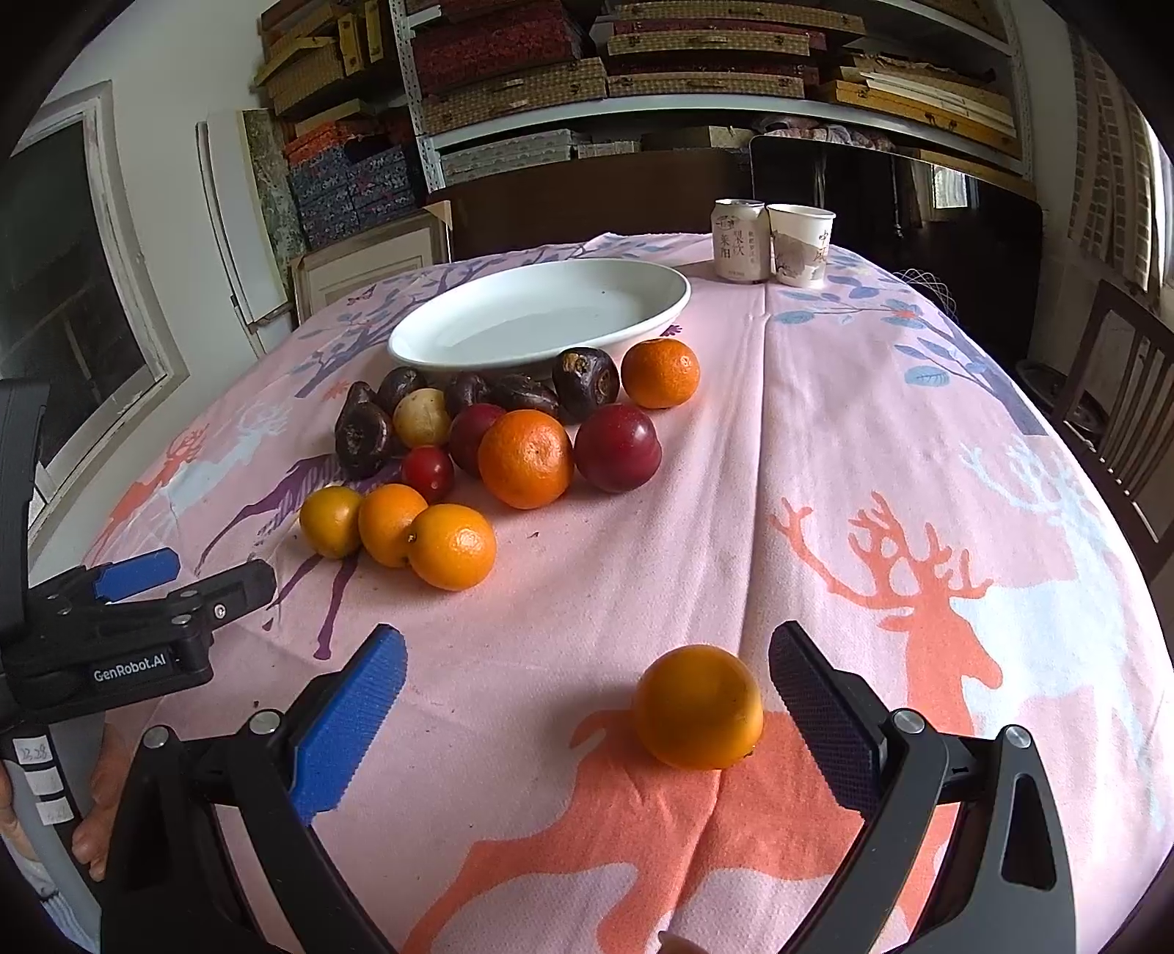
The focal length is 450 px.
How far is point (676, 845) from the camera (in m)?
0.100
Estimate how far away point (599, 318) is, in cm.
36.8
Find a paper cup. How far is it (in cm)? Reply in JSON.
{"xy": [800, 230], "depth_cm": 35.1}
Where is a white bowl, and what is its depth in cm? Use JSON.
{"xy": [519, 316], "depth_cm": 40.5}
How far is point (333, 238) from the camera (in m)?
1.241
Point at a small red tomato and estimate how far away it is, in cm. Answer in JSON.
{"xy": [425, 468], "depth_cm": 22.1}
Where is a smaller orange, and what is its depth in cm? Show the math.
Position in the image: (662, 369)
Edge pixels: (621, 379), (699, 366)
Size in pixels = √((699 - 621)² + (379 - 366)²) = 79 px
Actual size ≈ 4.6 cm
Depth = focal length × actual size / size in pixels = 450 × 4.6 / 79 = 26.2 cm
